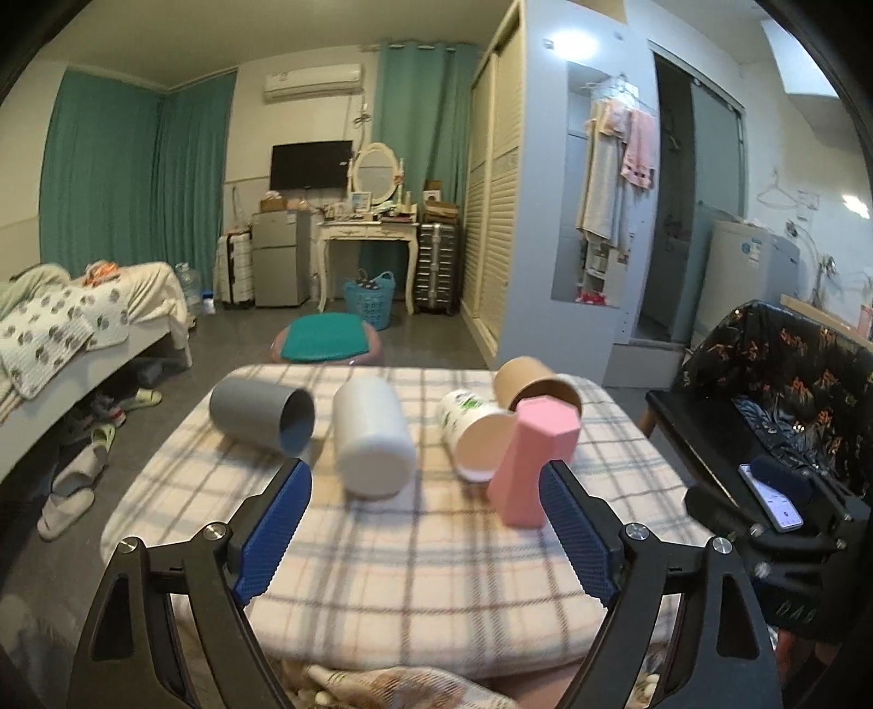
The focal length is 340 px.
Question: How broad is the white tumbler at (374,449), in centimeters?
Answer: 6.1 centimeters

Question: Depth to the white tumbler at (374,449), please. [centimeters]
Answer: 24.9 centimeters

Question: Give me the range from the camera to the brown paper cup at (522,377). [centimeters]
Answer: 33.2 centimeters

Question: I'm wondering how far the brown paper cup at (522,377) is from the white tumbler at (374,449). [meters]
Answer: 0.170 meters

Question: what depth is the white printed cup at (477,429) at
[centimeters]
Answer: 27.7 centimeters

